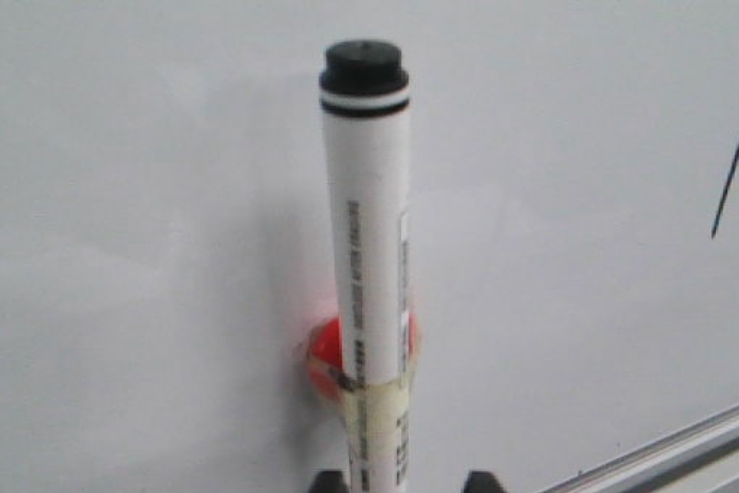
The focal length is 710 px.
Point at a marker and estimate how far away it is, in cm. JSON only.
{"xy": [365, 80], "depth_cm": 12.1}
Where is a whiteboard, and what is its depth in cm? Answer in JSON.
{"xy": [136, 253], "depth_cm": 14.0}
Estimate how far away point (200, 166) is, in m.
0.137
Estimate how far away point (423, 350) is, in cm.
19.7
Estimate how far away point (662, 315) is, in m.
0.250
